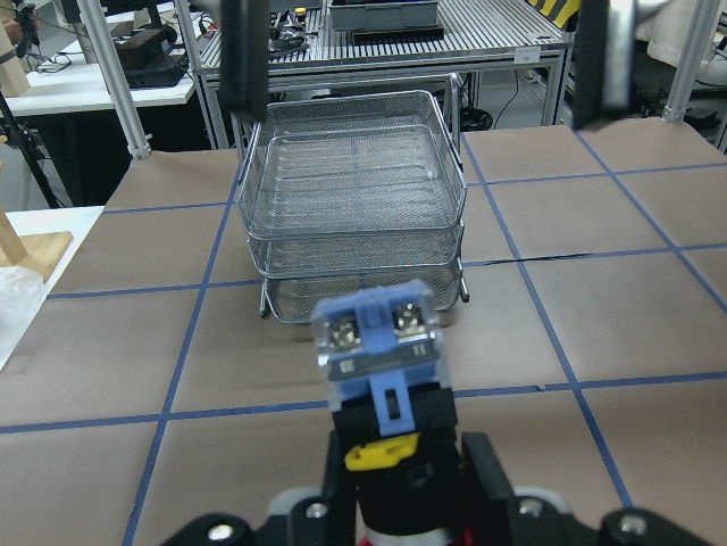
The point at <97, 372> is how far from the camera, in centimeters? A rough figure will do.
The depth is 67cm.
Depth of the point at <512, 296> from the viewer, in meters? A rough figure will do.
Looks like 0.74m.
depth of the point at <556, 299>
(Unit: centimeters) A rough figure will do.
The camera is 73cm from the point at <556, 299>.
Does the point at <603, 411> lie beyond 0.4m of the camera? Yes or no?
yes
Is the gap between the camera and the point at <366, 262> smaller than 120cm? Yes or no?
yes
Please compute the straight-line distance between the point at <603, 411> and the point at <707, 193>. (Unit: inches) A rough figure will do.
~22in
